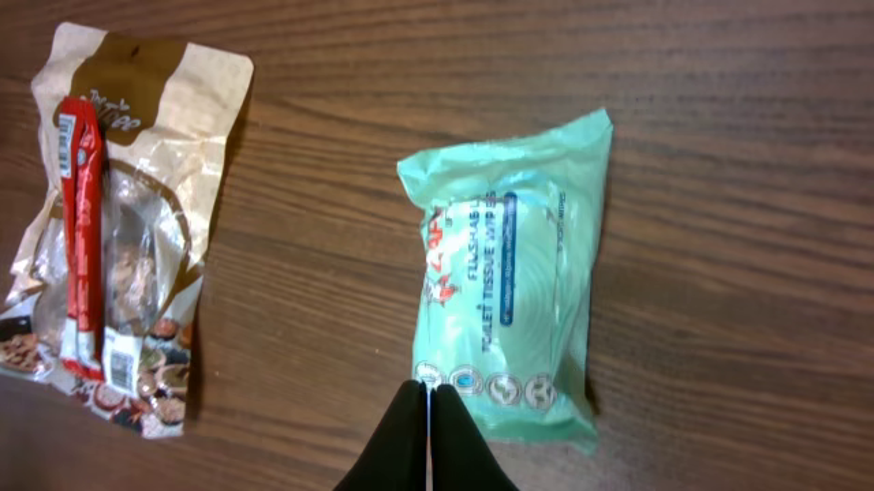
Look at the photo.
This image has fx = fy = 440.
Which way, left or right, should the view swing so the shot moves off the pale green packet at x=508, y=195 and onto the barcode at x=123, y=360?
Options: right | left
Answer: left
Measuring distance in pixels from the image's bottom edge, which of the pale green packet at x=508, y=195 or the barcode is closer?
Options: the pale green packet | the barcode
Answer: the barcode
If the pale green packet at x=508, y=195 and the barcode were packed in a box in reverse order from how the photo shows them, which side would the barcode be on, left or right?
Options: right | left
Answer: right
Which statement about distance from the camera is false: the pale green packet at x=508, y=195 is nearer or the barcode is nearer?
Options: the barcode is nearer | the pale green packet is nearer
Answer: the barcode is nearer
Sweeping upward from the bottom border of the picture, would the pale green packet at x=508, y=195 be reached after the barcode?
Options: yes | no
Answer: yes
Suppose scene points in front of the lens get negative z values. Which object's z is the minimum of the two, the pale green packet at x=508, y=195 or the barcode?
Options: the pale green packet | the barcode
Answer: the barcode
